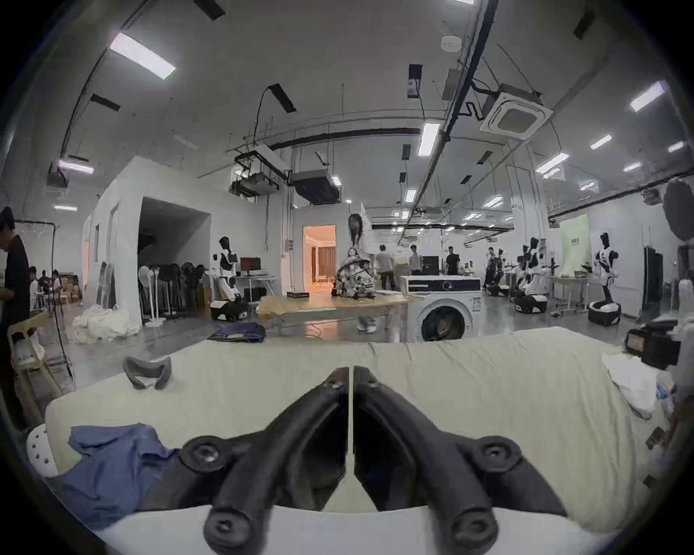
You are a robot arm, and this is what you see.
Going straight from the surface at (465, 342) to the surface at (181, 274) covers 526 cm.
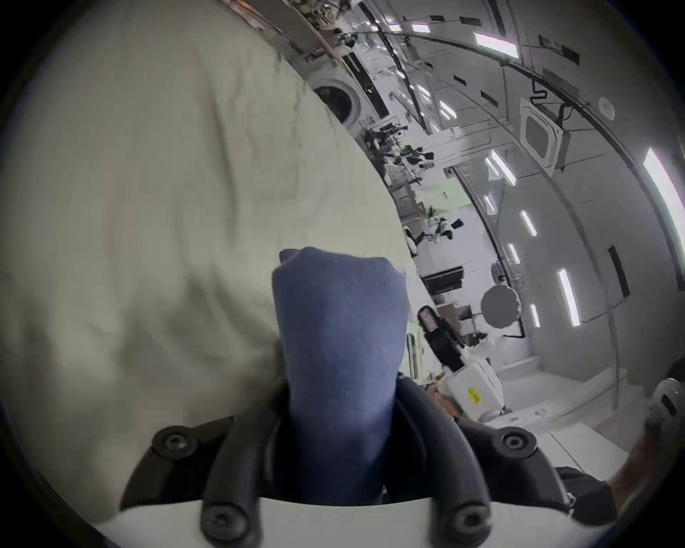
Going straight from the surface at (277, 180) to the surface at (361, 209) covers 32 cm.
